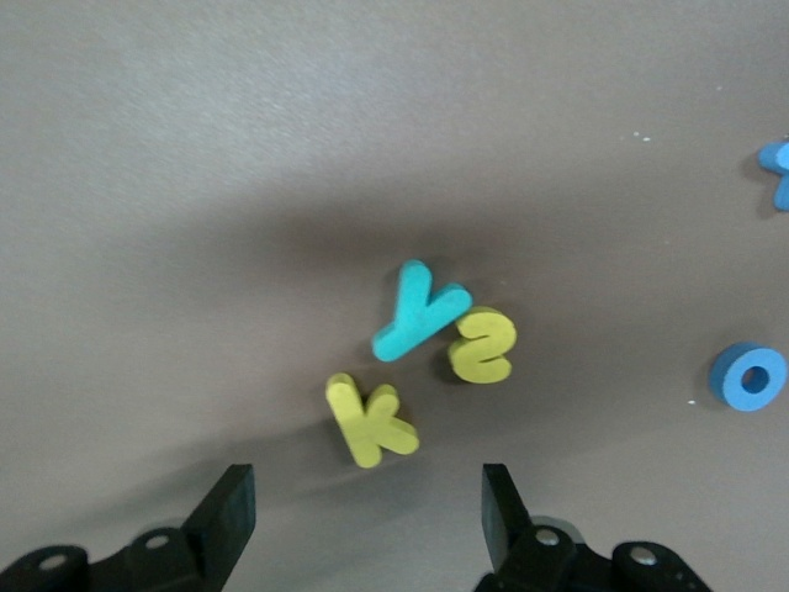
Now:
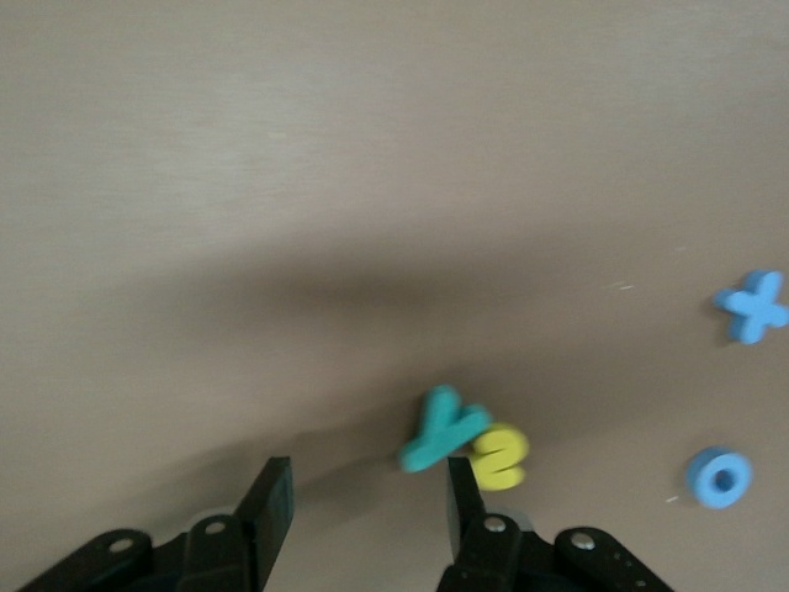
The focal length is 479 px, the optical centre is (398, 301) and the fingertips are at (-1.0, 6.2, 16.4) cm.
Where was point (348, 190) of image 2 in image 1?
out of view
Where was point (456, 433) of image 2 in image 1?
[434, 314]
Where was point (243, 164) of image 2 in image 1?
out of view
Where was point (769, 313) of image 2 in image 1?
out of view
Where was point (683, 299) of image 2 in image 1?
[722, 154]
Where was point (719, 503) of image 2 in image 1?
[749, 406]
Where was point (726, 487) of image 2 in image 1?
[758, 387]
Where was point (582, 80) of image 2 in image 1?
out of view
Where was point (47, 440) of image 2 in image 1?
out of view
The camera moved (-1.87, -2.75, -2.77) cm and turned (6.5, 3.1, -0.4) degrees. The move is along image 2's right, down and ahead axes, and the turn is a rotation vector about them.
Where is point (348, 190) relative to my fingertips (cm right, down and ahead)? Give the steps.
In image 1: out of view, so can't triangulate
Estimated depth ≈ 16.3 cm
Right of the camera = (x − centre x) × depth / focal length = (348 − 398) × 16.3 / 479 = -1.7 cm
Down from the camera = (y − centre y) × depth / focal length = (190 − 301) × 16.3 / 479 = -3.8 cm
Offset = (right, down, depth) − fingertips = (-1.7, -3.8, 16.3) − (-1.0, 6.2, 16.4) = (-0.7, -10.0, -0.1) cm
Between the fingers? no
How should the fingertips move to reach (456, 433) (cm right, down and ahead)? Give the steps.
In image 1: (434, 314)
Lens distortion: small
With the camera's turn undone = (434, 314) rotated by (-6.5, -3.1, 0.4) degrees = (408, 369)
Disparity in y = 369 − 433 = -64 px
Pixels from centre = 369 − 301 = 68 px
Depth = (focal length × move down − pixels from centre × move ahead) / disparity = (479 × (-2.75) − 68 × (-2.77)) / (-64) = (-1317.25 − (-188.36)) / (-64) = -1128.89 / (-64) = 17.6 cm
Right of the camera = (x − centre x) × depth / focal length = (456 − 398) × 17.6 / 479 = 2.1 cm
Down from the camera = (y − centre y) × depth / focal length = (433 − 301) × 17.6 / 479 = 4.9 cm
Offset = (right, down, depth) − fingertips = (2.1, 4.9, 17.6) − (-1.0, 6.2, 16.4) = (3.1, -1.3, 1.2) cm
Between the fingers? maybe
